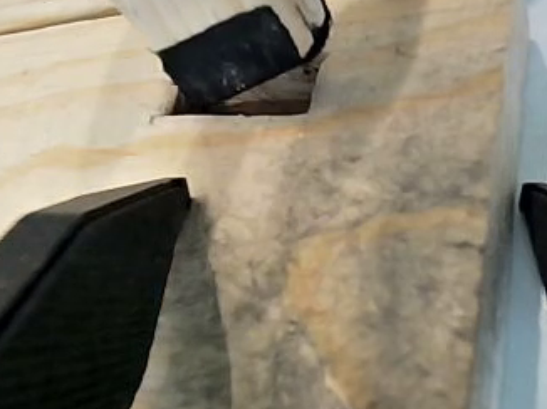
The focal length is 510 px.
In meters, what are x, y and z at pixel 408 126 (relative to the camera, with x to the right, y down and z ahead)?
(0.024, -0.014, 0.086)

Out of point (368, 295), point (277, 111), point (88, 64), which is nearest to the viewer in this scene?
point (368, 295)

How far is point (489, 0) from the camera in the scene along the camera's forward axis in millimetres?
92

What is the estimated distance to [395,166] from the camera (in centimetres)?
8.4

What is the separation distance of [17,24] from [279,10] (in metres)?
0.125

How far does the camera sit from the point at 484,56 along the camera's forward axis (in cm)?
8.6

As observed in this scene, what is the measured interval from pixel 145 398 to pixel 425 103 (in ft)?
0.227

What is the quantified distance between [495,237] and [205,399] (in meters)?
0.053

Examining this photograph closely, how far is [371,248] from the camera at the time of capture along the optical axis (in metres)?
0.081

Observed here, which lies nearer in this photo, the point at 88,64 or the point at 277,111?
the point at 277,111

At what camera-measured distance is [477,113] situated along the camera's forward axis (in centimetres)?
8.2

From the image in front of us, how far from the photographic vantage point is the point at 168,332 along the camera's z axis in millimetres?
95

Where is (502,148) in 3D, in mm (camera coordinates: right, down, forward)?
(39, -10, 82)

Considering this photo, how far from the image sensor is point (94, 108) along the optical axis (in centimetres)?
13.1

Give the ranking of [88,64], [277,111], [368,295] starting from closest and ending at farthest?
[368,295]
[277,111]
[88,64]

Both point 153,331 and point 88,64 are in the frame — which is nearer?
point 153,331

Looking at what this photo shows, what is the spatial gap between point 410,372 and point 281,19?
0.062 m

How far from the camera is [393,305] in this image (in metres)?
0.076

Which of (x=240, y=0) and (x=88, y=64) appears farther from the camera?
(x=88, y=64)

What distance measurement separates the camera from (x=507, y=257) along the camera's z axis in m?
0.087

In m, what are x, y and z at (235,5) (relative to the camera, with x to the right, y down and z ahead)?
(-0.006, -0.034, 0.086)
